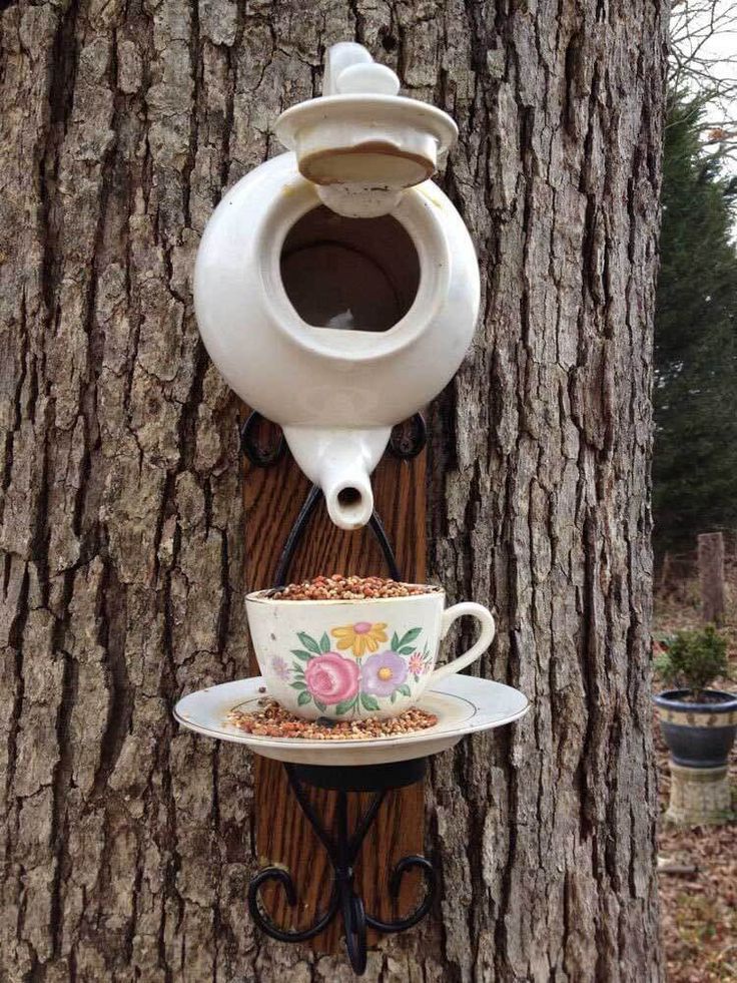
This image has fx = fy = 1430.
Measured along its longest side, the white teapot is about 21.0 cm.
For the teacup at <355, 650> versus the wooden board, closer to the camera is the teacup.
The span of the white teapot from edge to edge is 12.6 cm.
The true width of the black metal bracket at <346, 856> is 9.9 cm.
